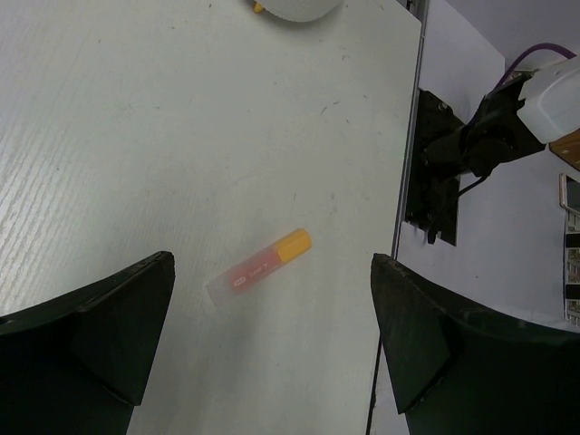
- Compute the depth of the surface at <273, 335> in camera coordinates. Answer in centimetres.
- ~35.0 cm.
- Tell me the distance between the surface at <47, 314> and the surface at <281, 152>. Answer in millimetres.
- ~318 mm.
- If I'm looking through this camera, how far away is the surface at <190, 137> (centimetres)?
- ~32.9 cm.
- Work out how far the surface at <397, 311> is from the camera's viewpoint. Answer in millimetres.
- ~113 mm.
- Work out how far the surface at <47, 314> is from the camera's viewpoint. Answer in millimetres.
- ~81 mm.
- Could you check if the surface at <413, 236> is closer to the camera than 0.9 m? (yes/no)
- Yes.
